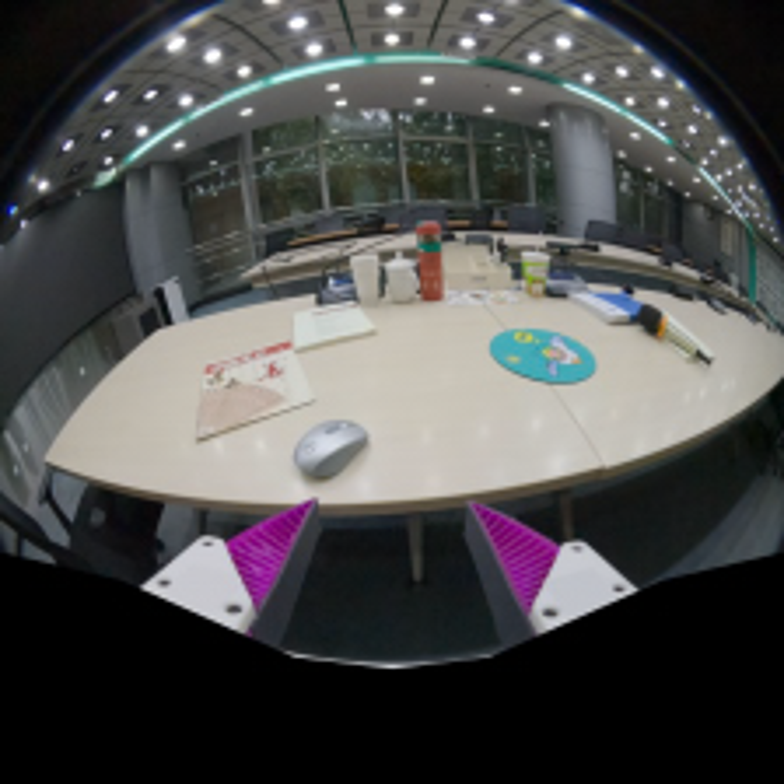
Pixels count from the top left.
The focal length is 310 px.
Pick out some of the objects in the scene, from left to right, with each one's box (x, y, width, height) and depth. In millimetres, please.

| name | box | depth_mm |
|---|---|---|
| silver computer mouse | [294, 420, 74, 60] | 345 |
| white notebook | [294, 301, 80, 49] | 729 |
| white mug | [350, 256, 28, 48] | 774 |
| white mug | [385, 259, 35, 45] | 804 |
| red bottle | [416, 220, 28, 81] | 736 |
| round teal mouse pad | [490, 329, 105, 56] | 517 |
| blue and white book | [570, 290, 70, 36] | 667 |

